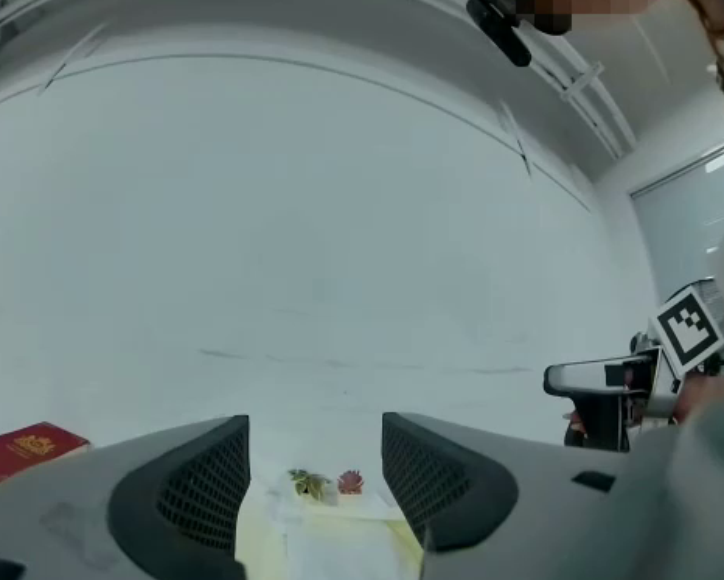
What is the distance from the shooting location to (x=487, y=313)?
0.711m

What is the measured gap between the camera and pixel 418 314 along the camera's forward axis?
24.16 inches

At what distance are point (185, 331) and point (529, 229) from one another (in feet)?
4.133

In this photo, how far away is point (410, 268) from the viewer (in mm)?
637

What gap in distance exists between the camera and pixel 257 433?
404 millimetres

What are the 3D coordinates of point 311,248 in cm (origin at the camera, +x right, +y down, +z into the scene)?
(-11.8, -10.1, 54.4)

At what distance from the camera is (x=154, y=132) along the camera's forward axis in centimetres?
43.9

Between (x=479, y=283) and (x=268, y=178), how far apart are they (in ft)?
2.251

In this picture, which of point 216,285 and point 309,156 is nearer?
point 216,285

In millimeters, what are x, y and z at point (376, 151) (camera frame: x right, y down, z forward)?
(59, -438, 697)

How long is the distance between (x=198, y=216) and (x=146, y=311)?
0.817 ft

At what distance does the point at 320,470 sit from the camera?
0.432 meters

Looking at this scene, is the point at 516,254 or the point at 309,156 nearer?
the point at 309,156

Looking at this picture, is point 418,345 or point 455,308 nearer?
point 418,345

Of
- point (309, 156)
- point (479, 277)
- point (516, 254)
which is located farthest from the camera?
point (516, 254)

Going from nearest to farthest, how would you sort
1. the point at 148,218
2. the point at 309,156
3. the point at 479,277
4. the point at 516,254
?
the point at 148,218, the point at 309,156, the point at 479,277, the point at 516,254

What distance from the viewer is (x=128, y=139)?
1.321 feet

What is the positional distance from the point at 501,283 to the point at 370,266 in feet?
1.595

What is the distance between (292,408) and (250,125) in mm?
768

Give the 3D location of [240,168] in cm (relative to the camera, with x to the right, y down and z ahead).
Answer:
(-30.3, -32.2, 51.7)

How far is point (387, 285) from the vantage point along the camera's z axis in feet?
1.962

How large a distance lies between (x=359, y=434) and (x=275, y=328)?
12.17 inches

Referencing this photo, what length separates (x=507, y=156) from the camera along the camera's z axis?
1035 mm
